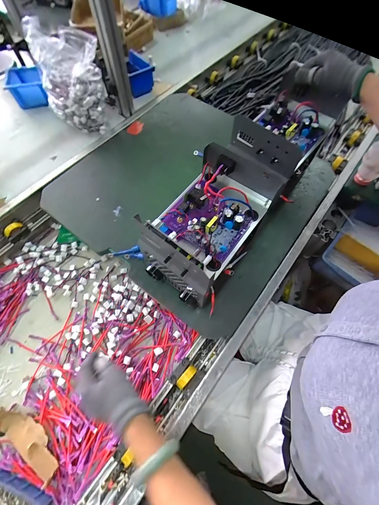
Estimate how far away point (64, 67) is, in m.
0.559
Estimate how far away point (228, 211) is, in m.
0.363
